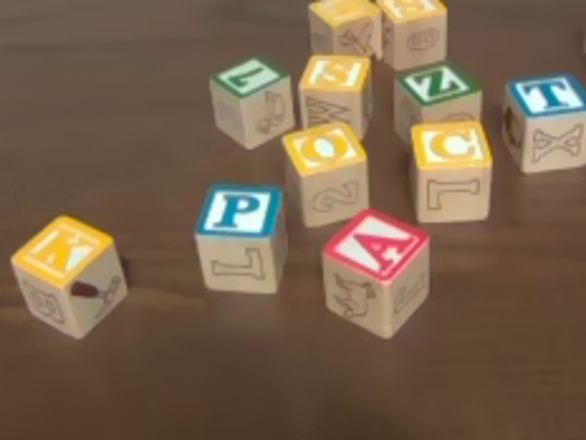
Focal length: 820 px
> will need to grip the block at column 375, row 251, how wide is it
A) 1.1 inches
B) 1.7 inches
B
